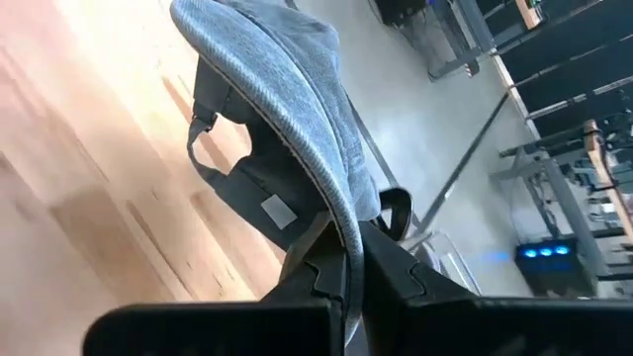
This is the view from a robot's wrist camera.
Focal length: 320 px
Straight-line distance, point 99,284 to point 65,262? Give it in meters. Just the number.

0.03

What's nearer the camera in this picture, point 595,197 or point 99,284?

point 99,284

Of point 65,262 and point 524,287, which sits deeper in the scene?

point 524,287

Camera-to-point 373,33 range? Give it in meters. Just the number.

2.31

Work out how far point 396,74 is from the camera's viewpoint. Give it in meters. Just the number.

2.34

